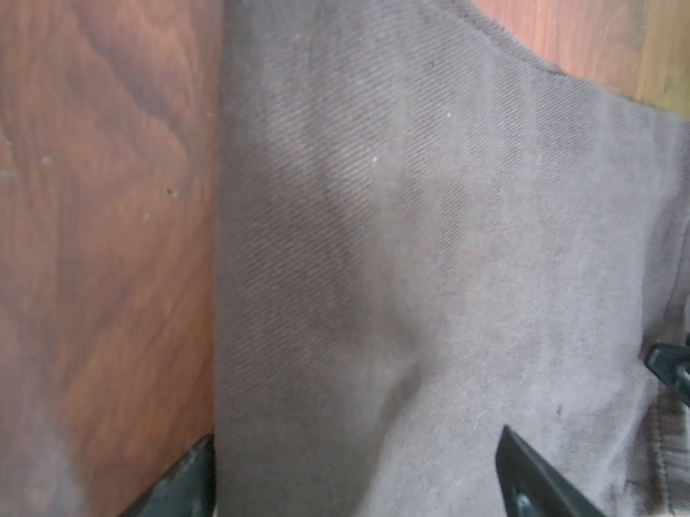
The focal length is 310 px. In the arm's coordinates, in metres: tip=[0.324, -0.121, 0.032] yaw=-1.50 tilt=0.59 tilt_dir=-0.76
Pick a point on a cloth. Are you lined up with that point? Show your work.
Cloth: at (464, 211)
Spot straight below the gripper: (343, 414)
Offset right in the image ≈ 0.046 m
Offset up in the image ≈ 0.067 m
Image right, in the arm's axes = (cos(yaw), sin(yaw)) = (cos(-1.50), sin(-1.50)) = (0.071, -0.997)
Image up, in the arm's axes = (-sin(yaw), cos(yaw)) = (0.997, 0.071)
Move = offset right · image right + offset up · image up = 0.046 · (0.071, -0.997) + 0.067 · (0.997, 0.071) = (0.070, -0.041) m
Target = tip + move = (0.324, -0.121) + (0.070, -0.041) = (0.394, -0.162) m
Length of the move = √(0.070² + (-0.041)²) = 0.081 m
Lined up (within 0.02 m)? 0.081 ≥ 0.02, so no
